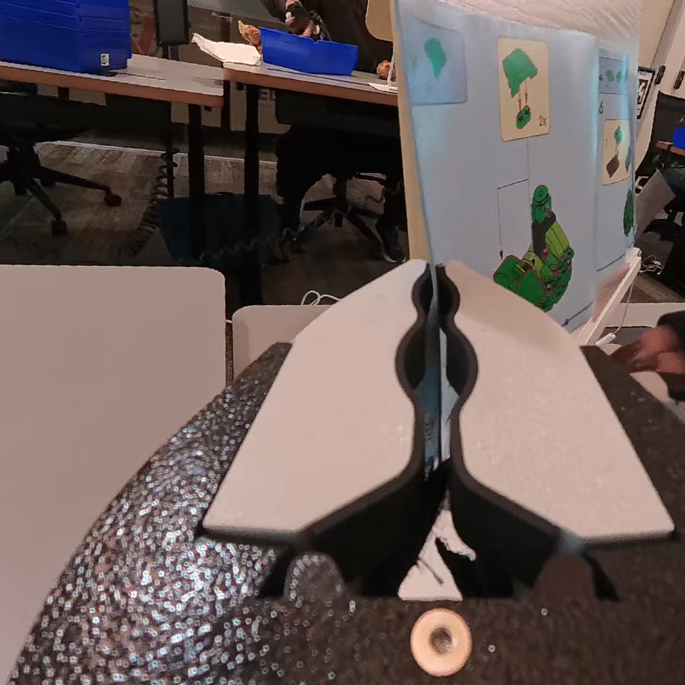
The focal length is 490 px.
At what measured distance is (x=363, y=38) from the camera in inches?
69.37

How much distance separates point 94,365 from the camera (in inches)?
14.65

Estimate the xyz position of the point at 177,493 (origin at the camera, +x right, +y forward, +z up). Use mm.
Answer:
(-21, 75, -20)

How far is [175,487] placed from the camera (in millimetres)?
76

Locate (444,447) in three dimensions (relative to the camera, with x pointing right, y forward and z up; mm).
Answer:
(32, 142, -29)

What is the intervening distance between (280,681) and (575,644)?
1.14 inches

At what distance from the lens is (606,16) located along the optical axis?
21.9cm

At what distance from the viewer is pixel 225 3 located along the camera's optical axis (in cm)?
305.3

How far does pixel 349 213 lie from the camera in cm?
245.5

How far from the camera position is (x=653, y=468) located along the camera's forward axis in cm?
6.6

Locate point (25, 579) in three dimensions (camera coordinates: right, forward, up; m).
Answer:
(-0.127, 0.248, -0.097)

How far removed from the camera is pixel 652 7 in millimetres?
3383

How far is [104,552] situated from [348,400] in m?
0.037

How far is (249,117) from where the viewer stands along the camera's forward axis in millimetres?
1726
